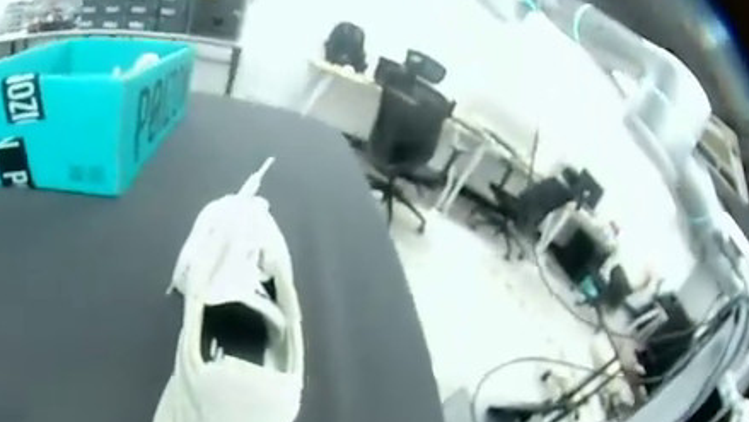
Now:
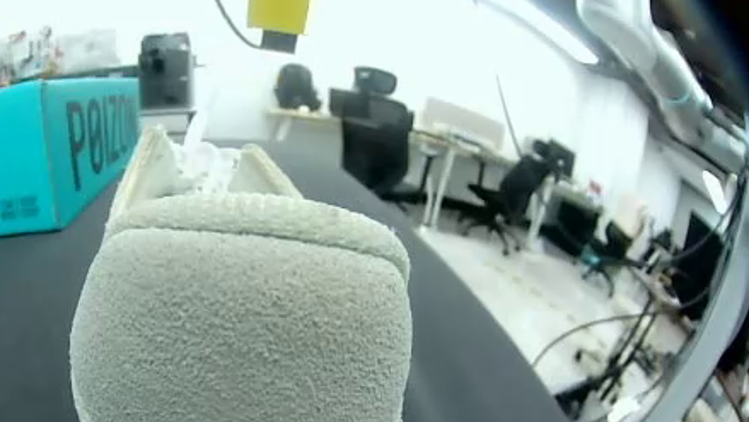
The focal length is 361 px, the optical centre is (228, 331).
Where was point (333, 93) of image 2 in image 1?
[382, 62]
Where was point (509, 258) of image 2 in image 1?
[508, 264]
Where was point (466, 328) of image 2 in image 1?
[398, 352]
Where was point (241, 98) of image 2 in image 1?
[289, 42]
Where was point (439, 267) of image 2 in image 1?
[401, 295]
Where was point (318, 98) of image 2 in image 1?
[365, 61]
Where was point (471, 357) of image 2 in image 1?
[391, 374]
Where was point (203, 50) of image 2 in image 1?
out of view
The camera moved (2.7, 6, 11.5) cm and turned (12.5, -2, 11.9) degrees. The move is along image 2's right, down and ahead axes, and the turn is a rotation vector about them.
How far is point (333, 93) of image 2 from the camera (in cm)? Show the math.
Same point in image 1: (382, 62)
Lens distortion: too large to triangulate
Depth by eye ≈ 232.5 cm
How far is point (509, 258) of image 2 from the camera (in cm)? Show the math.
Same point in image 1: (508, 264)
Lens distortion: too large to triangulate
Depth by eye ≈ 233.1 cm
